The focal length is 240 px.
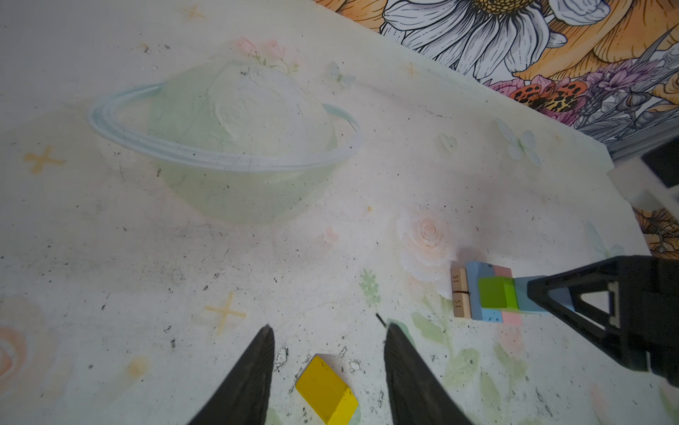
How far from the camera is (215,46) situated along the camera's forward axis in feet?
0.94

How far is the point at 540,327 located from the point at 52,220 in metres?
0.53

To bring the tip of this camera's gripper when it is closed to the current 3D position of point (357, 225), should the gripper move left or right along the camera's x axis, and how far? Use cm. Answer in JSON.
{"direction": "right", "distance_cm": 3.0}

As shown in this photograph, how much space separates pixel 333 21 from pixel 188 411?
47.4cm

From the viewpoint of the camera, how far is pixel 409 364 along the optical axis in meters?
0.07

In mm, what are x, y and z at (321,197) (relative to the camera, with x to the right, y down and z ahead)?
(-11, -8, 268)

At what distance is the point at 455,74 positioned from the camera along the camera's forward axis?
45.3cm

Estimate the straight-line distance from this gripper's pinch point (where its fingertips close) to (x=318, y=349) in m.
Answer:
0.14

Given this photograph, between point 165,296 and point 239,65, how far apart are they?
24.7 cm

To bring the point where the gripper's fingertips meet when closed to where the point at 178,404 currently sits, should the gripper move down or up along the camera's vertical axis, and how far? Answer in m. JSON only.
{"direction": "down", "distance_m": 0.084}

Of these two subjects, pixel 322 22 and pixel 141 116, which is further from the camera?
pixel 322 22

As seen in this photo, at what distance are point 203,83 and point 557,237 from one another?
564 millimetres

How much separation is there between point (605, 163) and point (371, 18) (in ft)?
2.06

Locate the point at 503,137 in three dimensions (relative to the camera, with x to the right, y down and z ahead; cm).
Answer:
(31.9, -11.5, 43.9)

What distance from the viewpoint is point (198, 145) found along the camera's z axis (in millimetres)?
239

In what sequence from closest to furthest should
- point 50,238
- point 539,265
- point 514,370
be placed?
1. point 50,238
2. point 514,370
3. point 539,265

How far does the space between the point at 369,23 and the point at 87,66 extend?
0.39 metres

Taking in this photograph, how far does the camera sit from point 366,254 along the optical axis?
26.4 cm

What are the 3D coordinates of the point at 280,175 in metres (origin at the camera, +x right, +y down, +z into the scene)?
(-0.055, -0.030, 0.260)

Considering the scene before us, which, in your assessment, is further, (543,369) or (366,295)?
(543,369)

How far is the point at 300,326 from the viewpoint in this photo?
21.8cm

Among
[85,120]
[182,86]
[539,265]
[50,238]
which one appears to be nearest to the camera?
[50,238]

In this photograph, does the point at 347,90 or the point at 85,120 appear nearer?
the point at 85,120

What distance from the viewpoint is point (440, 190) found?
33.7 centimetres

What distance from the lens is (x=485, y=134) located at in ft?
1.39

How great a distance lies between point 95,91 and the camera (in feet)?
0.73

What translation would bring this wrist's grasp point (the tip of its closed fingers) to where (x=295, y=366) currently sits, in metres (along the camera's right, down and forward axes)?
(-0.030, 0.080, 0.112)
